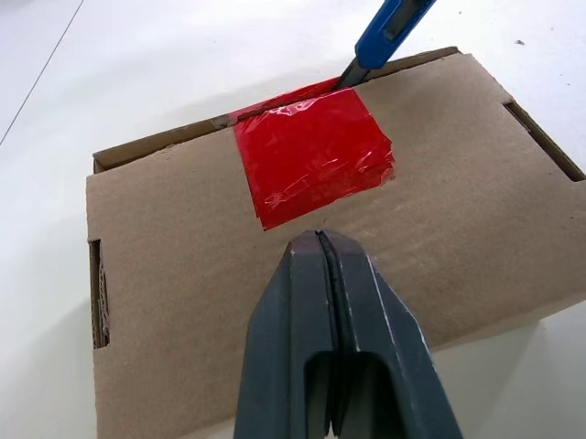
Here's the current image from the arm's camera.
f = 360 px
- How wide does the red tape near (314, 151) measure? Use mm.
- 47 mm
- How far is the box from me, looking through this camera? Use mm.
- 101 mm
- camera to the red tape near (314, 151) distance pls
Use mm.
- 119 mm
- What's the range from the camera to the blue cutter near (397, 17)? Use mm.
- 128 mm
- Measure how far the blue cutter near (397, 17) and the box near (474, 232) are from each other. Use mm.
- 82 mm
